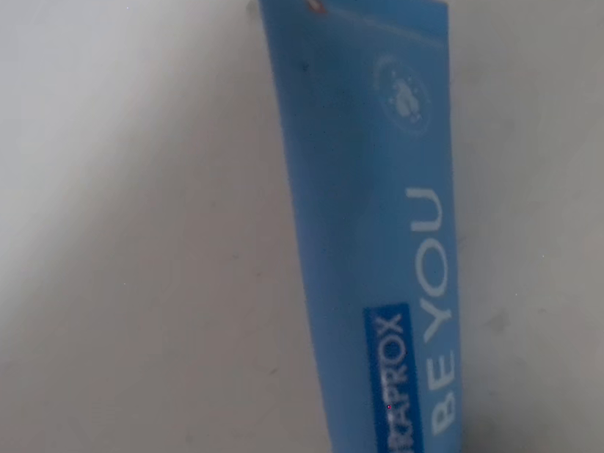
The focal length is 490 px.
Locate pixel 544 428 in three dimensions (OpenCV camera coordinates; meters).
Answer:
(0.050, 0.039, 0.091)

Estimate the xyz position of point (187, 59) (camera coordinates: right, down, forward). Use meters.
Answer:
(-0.029, -0.041, 0.150)

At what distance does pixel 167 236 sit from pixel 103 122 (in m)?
0.041

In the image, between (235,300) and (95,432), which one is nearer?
(235,300)

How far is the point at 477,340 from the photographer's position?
0.101m

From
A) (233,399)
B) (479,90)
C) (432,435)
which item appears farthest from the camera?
(233,399)

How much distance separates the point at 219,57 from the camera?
0.144 m

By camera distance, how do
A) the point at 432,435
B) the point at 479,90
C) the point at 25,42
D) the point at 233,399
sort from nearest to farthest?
1. the point at 432,435
2. the point at 479,90
3. the point at 233,399
4. the point at 25,42

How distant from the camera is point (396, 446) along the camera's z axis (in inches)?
3.12

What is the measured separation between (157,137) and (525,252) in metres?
0.107

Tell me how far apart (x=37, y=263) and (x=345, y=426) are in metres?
0.137

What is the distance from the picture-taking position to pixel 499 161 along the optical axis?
3.95 inches

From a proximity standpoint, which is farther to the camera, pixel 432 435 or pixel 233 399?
pixel 233 399

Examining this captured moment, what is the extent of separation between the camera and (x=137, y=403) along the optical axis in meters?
0.154

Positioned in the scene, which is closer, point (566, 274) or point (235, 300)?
point (566, 274)

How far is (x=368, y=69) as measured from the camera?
0.288 ft

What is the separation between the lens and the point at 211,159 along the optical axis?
0.471ft

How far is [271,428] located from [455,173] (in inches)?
3.02

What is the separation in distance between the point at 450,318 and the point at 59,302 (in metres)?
0.136

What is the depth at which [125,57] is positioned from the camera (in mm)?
163

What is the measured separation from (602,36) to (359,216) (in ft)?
0.193

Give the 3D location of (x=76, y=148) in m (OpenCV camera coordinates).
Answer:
(-0.067, -0.021, 0.173)

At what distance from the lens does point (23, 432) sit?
0.183 metres
